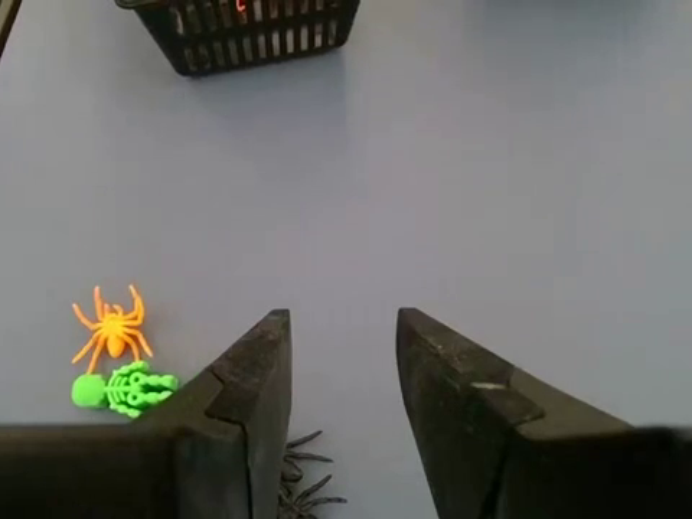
A stop to keep the featherweight orange spider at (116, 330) from being dragged toward the gripper should go on which side of the featherweight orange spider, right or left, in the camera's view?
Answer: right
Turn this photo upside down. Is the gripper then to the left or right of the featherweight orange spider?
Answer: left
If I slice the image with a vertical cut through the gripper, which piece, left or right, would contain the bright green skeleton trinket?
Answer: left
